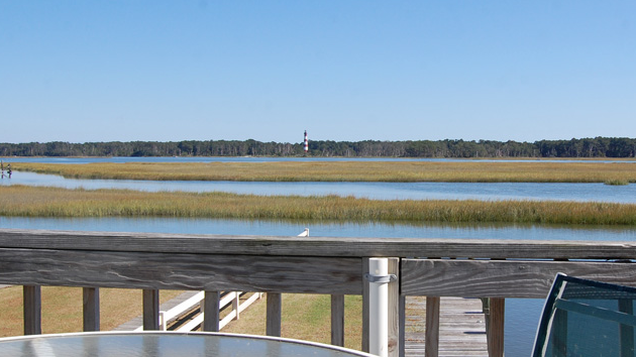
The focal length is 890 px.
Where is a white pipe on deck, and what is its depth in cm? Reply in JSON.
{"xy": [379, 306], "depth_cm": 204.7}
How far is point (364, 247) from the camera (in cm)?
205.8
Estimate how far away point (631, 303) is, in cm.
162.4
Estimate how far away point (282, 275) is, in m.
2.103
